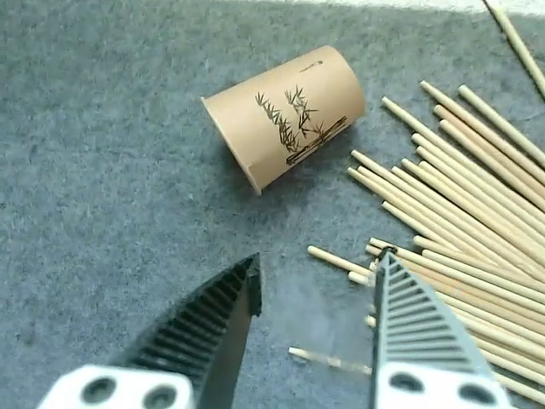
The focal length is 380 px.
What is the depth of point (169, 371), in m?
0.082
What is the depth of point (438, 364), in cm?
8.0
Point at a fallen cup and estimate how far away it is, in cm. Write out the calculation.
Location: (285, 115)
Opposite edges: (229, 147), (353, 73)
Size in the image = sqrt((353 - 229)^2 + (147 - 73)^2) = 144 px
True size: about 9.1 cm
Distance from the camera = focal length * true size / size in the image = 380 * 9.1 / 144 = 24.0 cm
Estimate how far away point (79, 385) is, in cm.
7.4
